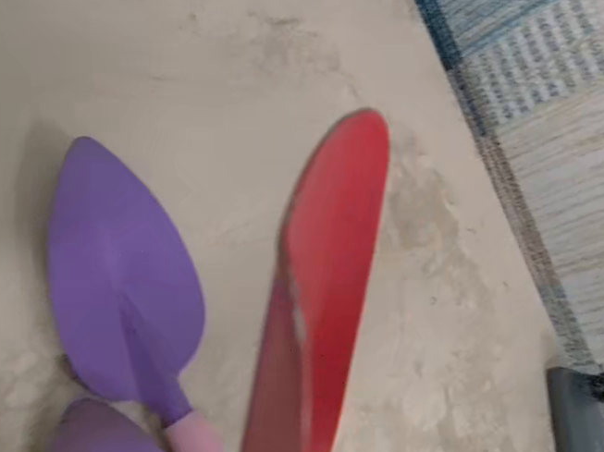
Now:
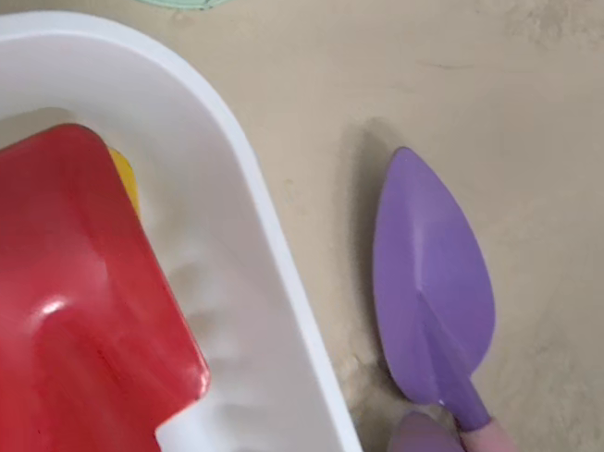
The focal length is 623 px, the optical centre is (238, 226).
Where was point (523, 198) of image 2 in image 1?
[246, 203]
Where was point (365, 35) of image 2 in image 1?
[62, 41]
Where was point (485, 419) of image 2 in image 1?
[184, 409]
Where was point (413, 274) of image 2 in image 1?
[105, 265]
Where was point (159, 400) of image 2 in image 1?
out of view
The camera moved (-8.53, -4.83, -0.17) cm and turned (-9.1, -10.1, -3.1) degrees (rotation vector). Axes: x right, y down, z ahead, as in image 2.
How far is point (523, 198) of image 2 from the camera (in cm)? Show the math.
In image 1: (246, 203)
Lens distortion: small
Without the rotation = (246, 203) rotated by (9.1, 10.1, 3.1) degrees = (363, 104)
Parallax in x = 363 − 523 = -160 px
Pixels from centre = 363 − 238 = 125 px
Depth = (focal length × move right − pixels from centre × move ahead) / parallax = (623 × (-8.53) − 125 × (-0.17)) / (-160) = (-5314.19 − (-21.25)) / (-160) = -5292.94 / (-160) = 33.1 cm
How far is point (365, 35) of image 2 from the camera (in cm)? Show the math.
In image 1: (62, 41)
Lens distortion: small, but non-square pixels can throw off triangulation
Depth by eye ≈ 28.9 cm
